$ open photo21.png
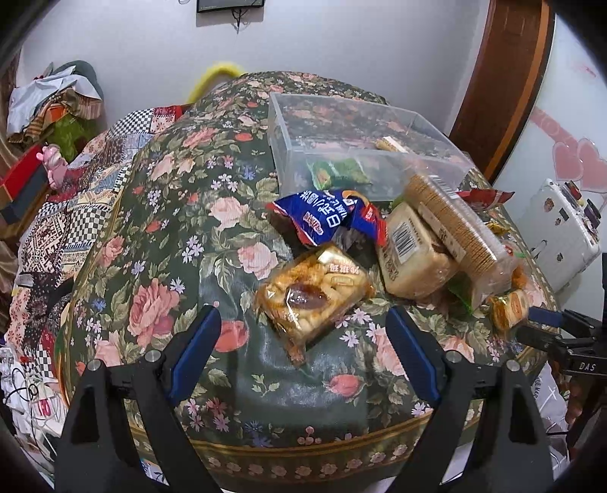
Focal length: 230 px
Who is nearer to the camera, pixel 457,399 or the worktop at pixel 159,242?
pixel 457,399
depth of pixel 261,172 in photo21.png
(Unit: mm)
279
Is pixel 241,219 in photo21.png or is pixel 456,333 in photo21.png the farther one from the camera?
pixel 241,219 in photo21.png
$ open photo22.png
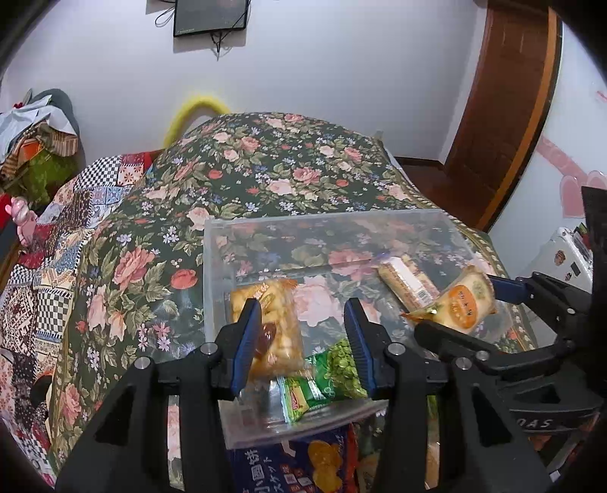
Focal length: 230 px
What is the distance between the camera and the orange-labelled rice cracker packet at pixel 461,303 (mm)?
126
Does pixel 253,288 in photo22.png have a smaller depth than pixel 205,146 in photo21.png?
Yes.
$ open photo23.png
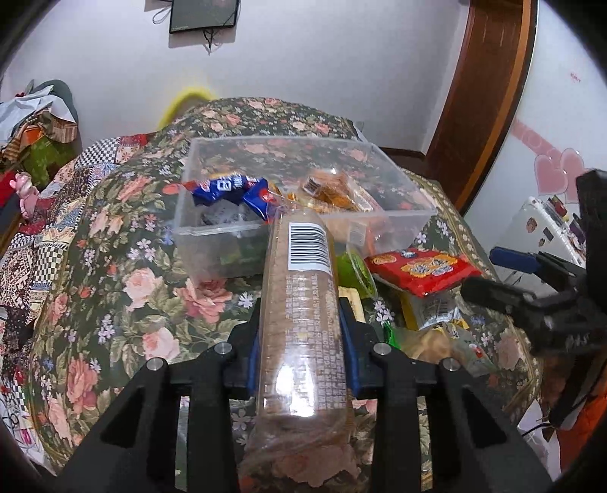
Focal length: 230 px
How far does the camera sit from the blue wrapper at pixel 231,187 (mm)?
162
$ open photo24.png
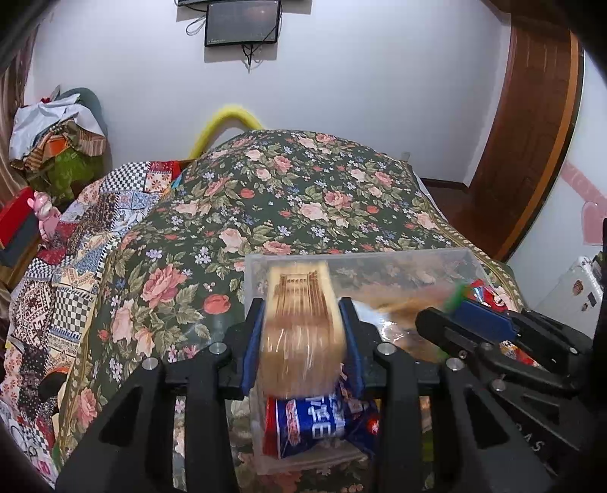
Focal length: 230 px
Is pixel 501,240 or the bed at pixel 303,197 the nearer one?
bed at pixel 303,197
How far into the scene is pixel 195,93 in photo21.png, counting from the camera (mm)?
1189
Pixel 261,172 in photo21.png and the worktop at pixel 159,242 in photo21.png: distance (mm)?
149
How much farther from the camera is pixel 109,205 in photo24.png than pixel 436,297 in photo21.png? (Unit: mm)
448
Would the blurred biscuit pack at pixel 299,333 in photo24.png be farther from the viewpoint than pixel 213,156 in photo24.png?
No.
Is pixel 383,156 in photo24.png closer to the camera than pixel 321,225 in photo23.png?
No.
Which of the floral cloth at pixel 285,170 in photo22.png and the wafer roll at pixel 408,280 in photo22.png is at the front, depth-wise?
wafer roll
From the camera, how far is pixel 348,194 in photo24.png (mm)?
510
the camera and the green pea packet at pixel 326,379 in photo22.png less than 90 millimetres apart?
No.
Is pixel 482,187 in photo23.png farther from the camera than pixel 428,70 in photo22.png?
No.
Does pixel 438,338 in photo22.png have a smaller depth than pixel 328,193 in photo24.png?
Yes.
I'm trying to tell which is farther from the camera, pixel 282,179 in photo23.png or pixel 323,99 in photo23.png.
pixel 323,99 in photo23.png
